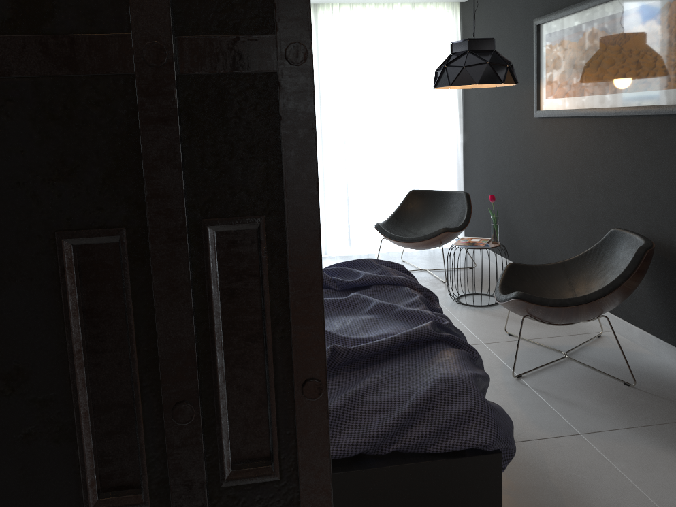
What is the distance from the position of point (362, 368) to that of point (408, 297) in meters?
0.65

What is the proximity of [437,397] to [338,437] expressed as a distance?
34 cm

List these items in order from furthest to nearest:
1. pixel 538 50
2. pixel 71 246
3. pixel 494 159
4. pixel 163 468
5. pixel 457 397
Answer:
pixel 494 159 > pixel 538 50 > pixel 457 397 > pixel 163 468 > pixel 71 246

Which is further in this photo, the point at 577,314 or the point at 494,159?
the point at 494,159

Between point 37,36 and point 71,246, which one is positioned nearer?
point 37,36

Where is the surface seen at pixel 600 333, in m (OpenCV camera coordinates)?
(1.61, 0.49, 3.74)

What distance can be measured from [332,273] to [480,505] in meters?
1.41

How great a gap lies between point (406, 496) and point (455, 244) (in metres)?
2.65

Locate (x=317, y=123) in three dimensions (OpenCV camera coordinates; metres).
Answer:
(-0.20, -1.29, 5.89)

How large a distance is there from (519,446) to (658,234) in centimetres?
153

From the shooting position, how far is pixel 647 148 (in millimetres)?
3298

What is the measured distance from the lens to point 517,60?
15.6 ft

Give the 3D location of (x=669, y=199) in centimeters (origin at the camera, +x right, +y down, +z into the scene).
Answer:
(176, -29, 317)

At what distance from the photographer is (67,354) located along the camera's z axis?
57 cm

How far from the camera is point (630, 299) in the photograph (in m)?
3.61

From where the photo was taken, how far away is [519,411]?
2.86 m

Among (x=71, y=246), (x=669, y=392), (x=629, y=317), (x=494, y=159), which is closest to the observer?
(x=71, y=246)

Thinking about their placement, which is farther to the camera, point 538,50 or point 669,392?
point 538,50

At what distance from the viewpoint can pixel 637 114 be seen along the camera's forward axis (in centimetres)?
330

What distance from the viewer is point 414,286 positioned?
2846 millimetres

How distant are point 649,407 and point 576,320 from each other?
51cm

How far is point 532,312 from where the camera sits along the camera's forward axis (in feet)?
10.3

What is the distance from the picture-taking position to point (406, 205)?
222 inches
